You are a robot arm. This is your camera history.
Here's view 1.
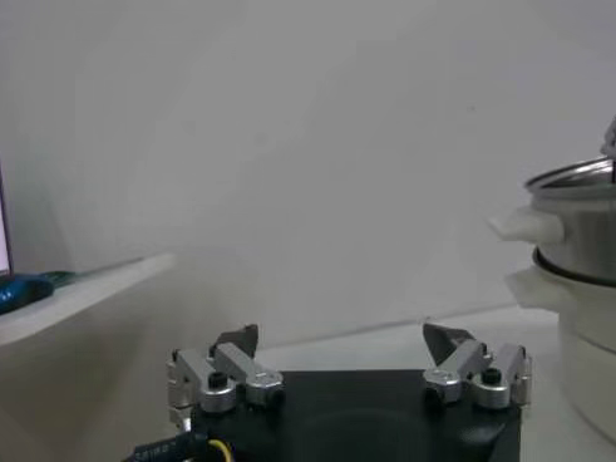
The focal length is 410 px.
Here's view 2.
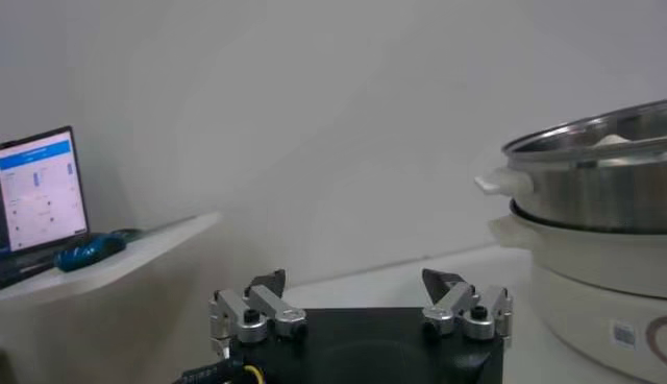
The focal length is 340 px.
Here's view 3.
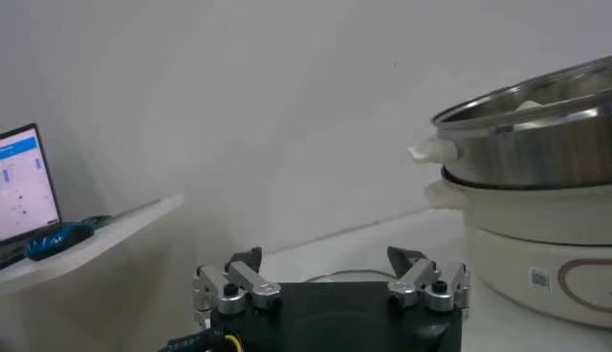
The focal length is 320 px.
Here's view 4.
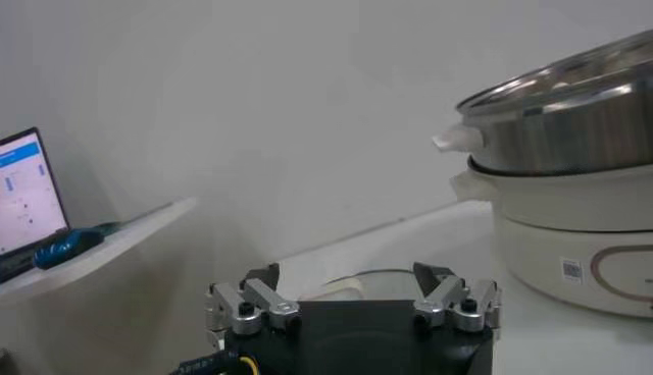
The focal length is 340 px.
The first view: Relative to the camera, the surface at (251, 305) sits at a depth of 0.75 m.
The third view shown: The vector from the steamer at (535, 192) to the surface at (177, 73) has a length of 0.71 m.
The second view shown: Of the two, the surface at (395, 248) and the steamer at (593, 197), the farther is the surface at (395, 248).
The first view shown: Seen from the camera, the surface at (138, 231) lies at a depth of 0.77 m.
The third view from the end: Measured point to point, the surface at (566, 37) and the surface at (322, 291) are 0.66 m apart.
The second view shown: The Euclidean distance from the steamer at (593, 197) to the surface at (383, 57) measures 0.48 m.
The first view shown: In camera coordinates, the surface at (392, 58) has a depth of 0.65 m.
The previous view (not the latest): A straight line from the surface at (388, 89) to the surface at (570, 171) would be 0.45 m long.
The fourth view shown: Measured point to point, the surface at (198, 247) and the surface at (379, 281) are 0.48 m apart.
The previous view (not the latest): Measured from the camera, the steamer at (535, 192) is 0.28 m away.
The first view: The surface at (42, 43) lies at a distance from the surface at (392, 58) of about 0.63 m.
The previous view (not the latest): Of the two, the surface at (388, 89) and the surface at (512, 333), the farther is the surface at (388, 89).
